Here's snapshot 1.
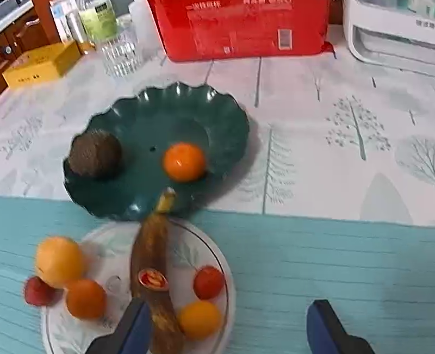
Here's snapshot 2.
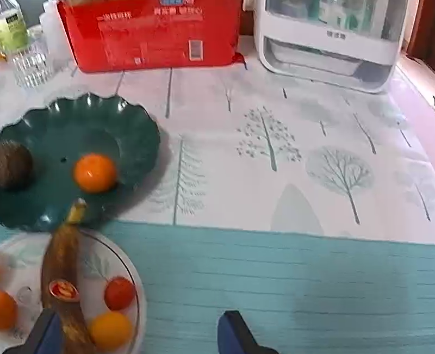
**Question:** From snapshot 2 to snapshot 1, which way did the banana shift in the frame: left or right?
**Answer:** right

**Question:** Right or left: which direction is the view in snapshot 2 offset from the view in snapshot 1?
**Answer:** right

